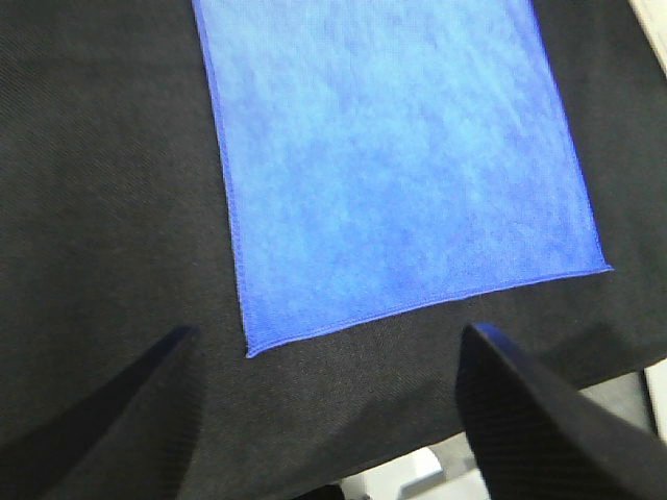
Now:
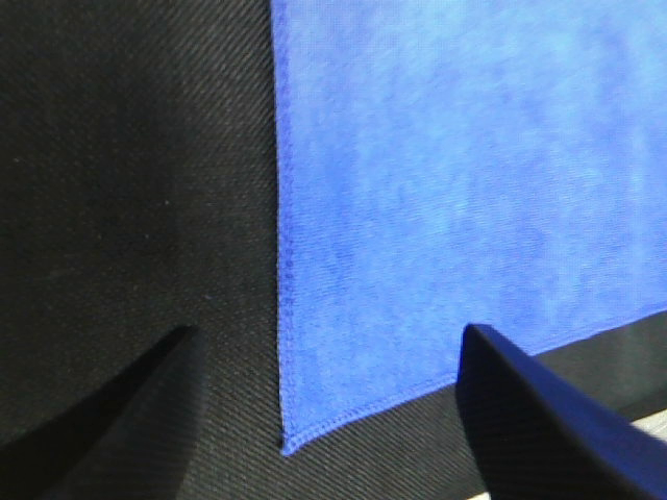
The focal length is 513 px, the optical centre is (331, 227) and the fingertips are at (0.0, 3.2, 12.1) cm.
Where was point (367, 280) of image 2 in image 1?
[289, 257]
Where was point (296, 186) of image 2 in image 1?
[238, 206]
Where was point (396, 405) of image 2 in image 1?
[320, 335]
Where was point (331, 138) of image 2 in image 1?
[255, 180]
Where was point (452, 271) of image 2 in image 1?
[346, 253]
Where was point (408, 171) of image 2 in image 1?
[304, 196]
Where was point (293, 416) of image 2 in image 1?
[252, 335]
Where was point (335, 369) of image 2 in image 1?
[276, 309]
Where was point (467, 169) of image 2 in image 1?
[344, 194]
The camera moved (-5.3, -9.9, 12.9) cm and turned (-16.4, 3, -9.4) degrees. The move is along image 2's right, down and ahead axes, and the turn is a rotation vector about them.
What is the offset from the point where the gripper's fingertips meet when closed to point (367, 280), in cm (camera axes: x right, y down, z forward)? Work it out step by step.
In image 1: (289, 257)
Lens distortion: small
With the camera's turn undone = (289, 257) rotated by (16.4, -3, 9.4) degrees = (268, 99)
Shift in y = 99 - 280 = -181 px
Pixels from centre = 99 - 227 = -128 px
Depth = (focal length * move down - pixels from centre * move ahead) / shift = (513 * (-9.9) - (-128) * 12.9) / (-181) = (-5078.7 - (-1651.2)) / (-181) = -3427.5 / (-181) = 18.9 cm
Right of the camera = (x - centre x) * depth / focal length = (367 - 331) * 18.9 / 513 = 1.3 cm
Down from the camera = (y - centre y) * depth / focal length = (280 - 227) * 18.9 / 513 = 2.0 cm
Offset = (right, down, depth) - fingertips = (1.3, 2.0, 18.9) - (0.0, 3.2, 12.1) = (1.3, -1.2, 6.8) cm
Between the fingers? no
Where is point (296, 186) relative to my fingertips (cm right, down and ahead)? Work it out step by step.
In image 1: (238, 206)
Lens distortion: small
With the camera's turn undone = (238, 206) rotated by (16.4, -3, 9.4) degrees = (221, 34)
Shift in y = 34 - 186 = -152 px
Pixels from centre = 34 - 227 = -193 px
Depth = (focal length * move down - pixels from centre * move ahead) / shift = (513 * (-9.9) - (-193) * 12.9) / (-152) = (-5078.7 - (-2489.7)) / (-152) = -2589 / (-152) = 17.0 cm
Right of the camera = (x - centre x) * depth / focal length = (296 - 331) * 17.0 / 513 = -1.2 cm
Down from the camera = (y - centre y) * depth / focal length = (186 - 227) * 17.0 / 513 = -1.4 cm
Offset = (right, down, depth) - fingertips = (-1.2, -1.4, 17.0) - (0.0, 3.2, 12.1) = (-1.2, -4.6, 4.9) cm
Between the fingers? no
